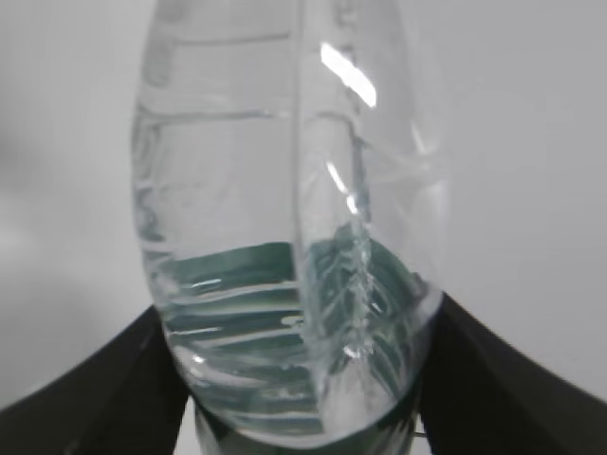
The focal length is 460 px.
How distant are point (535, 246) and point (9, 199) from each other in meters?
0.330

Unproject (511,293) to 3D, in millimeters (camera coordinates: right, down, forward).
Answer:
(152, 61, 346)

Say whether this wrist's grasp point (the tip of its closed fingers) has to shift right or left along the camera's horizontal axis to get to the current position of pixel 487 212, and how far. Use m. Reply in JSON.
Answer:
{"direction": "right", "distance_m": 0.137}

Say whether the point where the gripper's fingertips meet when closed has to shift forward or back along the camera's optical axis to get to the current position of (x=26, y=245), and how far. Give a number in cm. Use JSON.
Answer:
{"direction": "forward", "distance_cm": 7.9}

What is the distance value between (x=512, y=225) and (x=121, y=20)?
0.296m

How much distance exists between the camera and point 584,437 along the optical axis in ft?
0.193

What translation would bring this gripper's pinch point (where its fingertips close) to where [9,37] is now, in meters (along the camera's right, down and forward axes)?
(-0.121, -0.097, 0.073)

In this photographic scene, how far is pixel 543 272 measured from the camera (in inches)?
13.51

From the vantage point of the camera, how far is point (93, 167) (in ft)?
0.788

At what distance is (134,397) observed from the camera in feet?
0.257

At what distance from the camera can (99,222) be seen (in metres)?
0.244

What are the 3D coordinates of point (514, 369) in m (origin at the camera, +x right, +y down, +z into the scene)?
(0.035, 0.027, 0.079)

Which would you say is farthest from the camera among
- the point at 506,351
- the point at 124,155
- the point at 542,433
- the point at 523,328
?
the point at 523,328

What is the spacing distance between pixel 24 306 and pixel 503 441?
19.7 centimetres

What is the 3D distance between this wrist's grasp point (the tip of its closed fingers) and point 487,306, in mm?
269

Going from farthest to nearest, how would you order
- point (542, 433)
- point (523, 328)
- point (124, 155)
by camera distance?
point (523, 328) → point (124, 155) → point (542, 433)

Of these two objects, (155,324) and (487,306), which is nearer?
(155,324)

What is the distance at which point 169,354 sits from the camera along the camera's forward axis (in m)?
0.097

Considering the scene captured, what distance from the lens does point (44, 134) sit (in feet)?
0.691

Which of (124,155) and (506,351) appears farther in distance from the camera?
(124,155)

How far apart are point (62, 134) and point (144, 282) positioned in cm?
10.0

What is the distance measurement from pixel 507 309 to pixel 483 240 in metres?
0.053

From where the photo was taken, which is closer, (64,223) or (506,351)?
(506,351)

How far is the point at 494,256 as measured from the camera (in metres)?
0.351

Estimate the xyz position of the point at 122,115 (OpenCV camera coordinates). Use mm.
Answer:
(-103, -54, 264)

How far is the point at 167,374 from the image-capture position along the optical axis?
0.095 metres

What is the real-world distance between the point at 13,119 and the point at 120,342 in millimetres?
151
